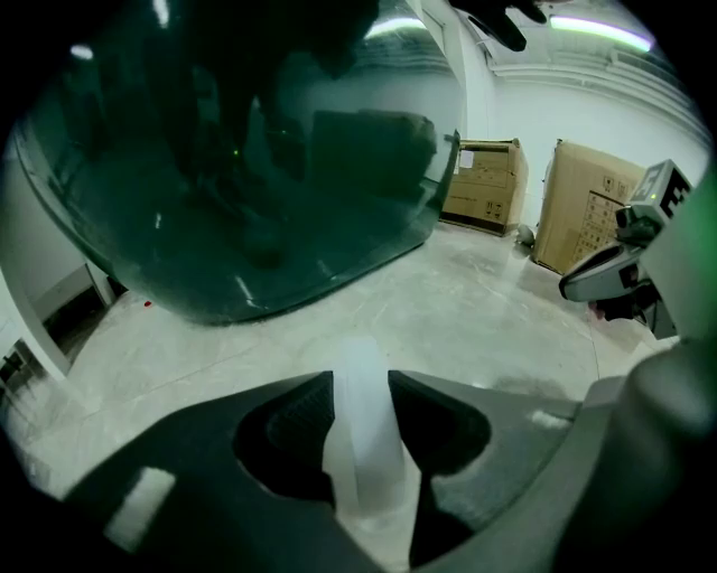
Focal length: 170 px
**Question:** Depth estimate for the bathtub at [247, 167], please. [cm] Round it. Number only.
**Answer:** 11

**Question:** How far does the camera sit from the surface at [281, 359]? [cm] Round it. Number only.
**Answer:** 19

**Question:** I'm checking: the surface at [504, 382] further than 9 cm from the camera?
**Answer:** Yes.

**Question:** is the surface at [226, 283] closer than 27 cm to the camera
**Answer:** Yes.

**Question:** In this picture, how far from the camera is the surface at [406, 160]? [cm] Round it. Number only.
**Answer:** 24

